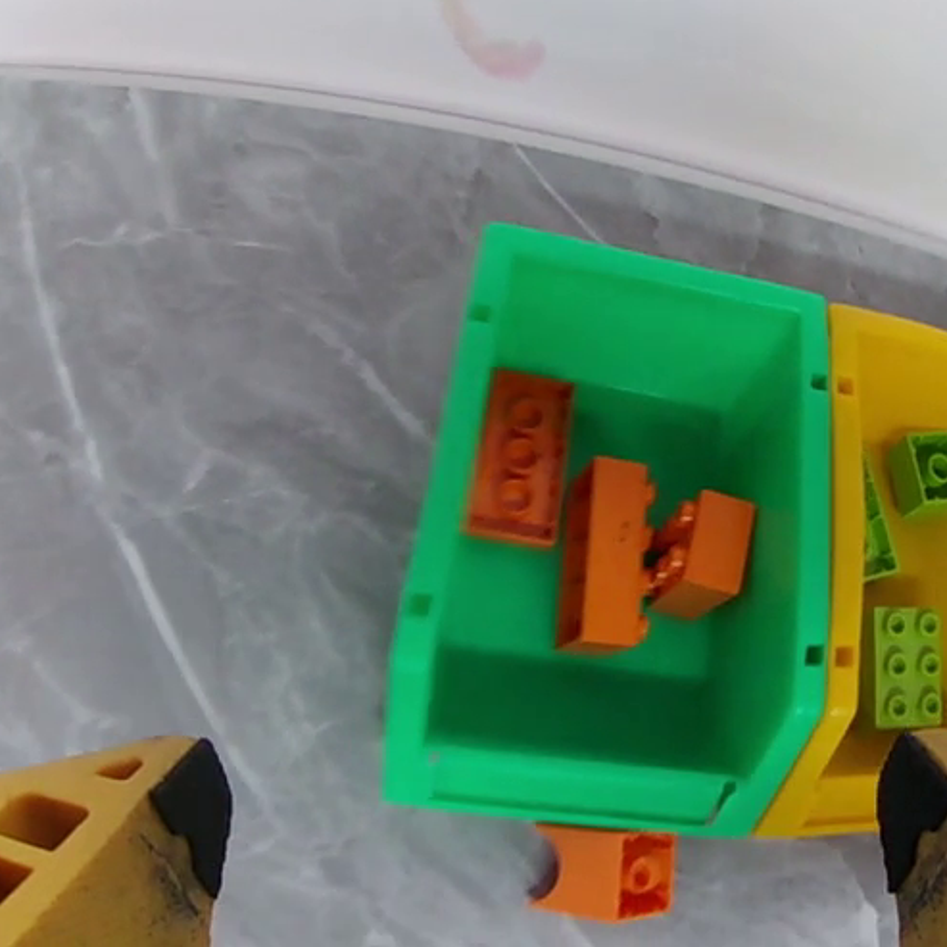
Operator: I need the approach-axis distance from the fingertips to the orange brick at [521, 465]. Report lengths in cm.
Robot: 19 cm or so.
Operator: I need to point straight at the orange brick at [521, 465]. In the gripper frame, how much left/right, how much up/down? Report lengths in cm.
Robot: Move 1 cm to the left and 7 cm down.
